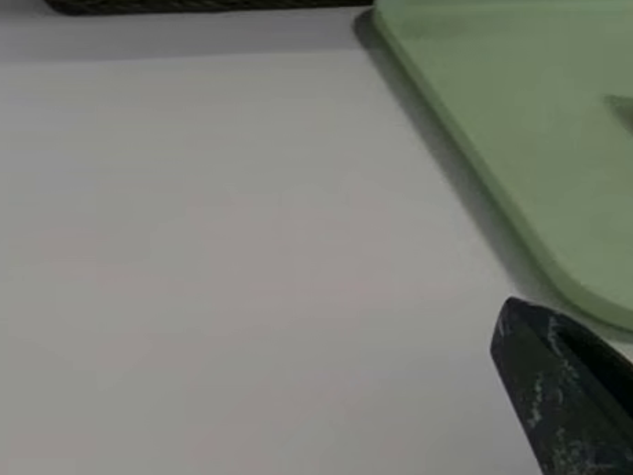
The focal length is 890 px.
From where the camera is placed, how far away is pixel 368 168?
40.5 cm

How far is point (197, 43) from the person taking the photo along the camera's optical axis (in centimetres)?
47.2

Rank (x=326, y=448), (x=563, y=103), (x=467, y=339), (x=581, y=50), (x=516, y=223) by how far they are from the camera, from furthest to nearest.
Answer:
(x=581, y=50)
(x=563, y=103)
(x=516, y=223)
(x=467, y=339)
(x=326, y=448)

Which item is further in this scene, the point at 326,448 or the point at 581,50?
the point at 581,50

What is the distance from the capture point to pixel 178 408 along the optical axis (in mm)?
281

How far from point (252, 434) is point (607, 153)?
23.1cm

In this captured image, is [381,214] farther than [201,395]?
Yes

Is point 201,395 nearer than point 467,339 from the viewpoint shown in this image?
Yes

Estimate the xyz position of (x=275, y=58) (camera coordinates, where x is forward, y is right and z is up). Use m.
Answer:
(0.469, -0.023, 0.089)

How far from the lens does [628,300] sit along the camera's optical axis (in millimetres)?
355

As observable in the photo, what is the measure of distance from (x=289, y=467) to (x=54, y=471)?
7.2cm

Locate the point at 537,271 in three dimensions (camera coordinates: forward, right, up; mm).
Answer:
(366, 80, -14)

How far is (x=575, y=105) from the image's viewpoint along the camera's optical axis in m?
0.463

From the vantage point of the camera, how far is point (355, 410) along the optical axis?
0.294m

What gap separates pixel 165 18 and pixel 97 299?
0.226 meters

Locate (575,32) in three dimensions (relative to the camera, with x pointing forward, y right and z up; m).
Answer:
(0.525, 0.129, 0.105)

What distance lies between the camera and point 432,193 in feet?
1.303

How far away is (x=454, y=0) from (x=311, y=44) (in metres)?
0.091

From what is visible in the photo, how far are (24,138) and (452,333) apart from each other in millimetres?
200

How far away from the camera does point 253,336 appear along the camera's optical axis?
31.3 centimetres

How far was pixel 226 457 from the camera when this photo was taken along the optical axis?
0.884 feet

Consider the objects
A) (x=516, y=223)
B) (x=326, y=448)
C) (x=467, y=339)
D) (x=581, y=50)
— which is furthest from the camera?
(x=581, y=50)

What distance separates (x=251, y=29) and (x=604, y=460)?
414 mm
